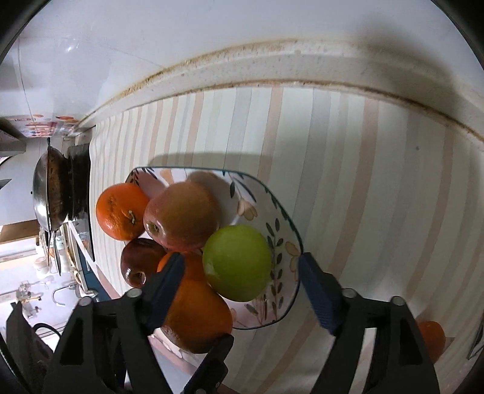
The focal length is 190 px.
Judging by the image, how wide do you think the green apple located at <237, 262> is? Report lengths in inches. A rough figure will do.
approx. 2 inches
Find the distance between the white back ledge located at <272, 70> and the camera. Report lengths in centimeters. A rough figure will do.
approx. 12 centimeters
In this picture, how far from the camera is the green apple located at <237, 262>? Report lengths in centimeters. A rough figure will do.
approx. 12 centimeters
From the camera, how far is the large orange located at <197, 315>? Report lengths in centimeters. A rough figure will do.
approx. 11 centimeters
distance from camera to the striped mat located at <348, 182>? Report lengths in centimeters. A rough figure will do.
approx. 13 centimeters
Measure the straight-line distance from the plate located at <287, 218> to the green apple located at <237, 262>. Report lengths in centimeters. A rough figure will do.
approx. 4 centimeters
